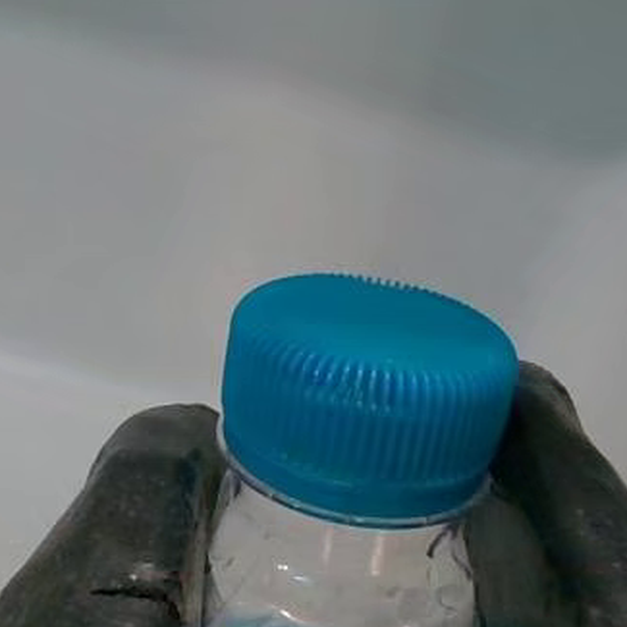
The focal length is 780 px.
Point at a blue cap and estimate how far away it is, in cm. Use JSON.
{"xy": [369, 396], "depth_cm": 6.8}
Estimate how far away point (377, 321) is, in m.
0.078
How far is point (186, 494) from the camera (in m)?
0.070
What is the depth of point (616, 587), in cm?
6.2
